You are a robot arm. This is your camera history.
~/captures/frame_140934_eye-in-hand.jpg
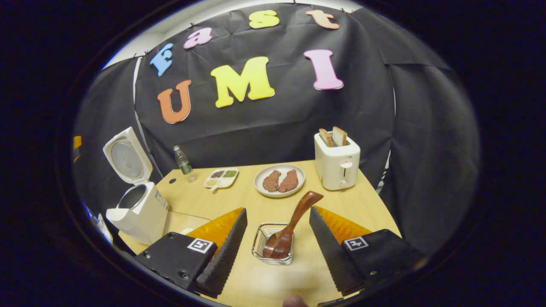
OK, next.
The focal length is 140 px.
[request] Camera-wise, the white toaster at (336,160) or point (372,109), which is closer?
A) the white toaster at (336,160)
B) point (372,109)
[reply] A
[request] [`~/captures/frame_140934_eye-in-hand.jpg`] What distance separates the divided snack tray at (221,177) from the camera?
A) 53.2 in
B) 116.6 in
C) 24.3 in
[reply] C
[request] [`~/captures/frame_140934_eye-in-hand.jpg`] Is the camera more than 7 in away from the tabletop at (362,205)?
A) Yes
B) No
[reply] A
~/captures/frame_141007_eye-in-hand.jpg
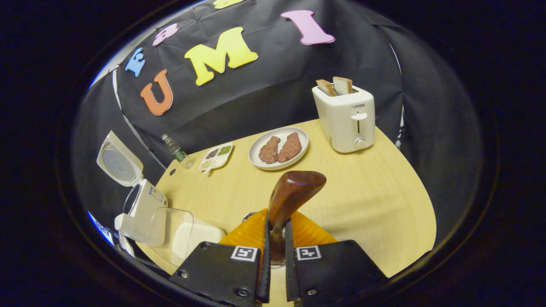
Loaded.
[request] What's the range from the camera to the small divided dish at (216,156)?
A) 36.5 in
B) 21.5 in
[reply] B
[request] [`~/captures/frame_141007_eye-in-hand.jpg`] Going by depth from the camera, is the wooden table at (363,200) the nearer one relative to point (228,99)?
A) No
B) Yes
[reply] B
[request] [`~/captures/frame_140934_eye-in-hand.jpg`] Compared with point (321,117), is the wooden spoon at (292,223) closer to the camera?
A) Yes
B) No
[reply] A
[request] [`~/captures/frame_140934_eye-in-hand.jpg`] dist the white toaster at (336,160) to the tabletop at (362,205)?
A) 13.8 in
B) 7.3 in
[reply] B
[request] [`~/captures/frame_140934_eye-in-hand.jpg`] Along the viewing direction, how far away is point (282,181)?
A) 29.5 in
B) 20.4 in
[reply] B
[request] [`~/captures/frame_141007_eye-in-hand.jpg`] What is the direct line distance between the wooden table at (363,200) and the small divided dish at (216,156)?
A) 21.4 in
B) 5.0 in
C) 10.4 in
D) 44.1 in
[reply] A
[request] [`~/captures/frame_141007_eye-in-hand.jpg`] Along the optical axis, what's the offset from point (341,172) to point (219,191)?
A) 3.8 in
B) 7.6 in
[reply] A
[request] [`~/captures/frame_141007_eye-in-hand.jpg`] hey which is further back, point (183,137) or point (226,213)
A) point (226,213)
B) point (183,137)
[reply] B
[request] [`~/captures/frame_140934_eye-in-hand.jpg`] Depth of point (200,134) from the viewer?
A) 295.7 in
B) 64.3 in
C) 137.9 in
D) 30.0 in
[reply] D
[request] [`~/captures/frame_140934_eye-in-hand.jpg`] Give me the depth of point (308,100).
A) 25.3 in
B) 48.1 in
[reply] A
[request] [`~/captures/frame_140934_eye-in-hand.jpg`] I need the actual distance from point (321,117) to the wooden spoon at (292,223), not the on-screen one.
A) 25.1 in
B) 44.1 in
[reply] A
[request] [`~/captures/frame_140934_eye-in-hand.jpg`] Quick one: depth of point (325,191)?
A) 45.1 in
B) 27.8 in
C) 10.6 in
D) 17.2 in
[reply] D
